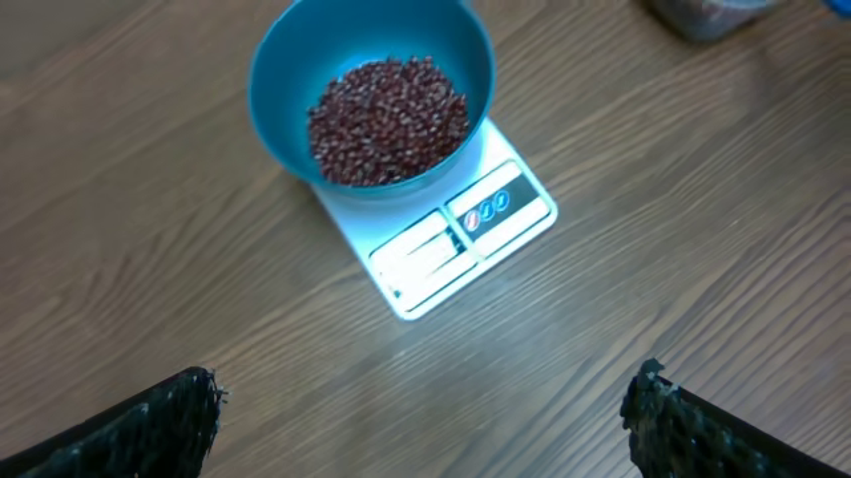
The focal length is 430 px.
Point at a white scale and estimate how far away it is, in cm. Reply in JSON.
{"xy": [430, 238], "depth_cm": 34.4}
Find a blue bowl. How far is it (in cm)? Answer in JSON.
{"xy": [333, 35], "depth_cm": 34.1}
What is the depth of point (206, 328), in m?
0.359
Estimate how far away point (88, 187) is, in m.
0.404
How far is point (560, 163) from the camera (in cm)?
37.2
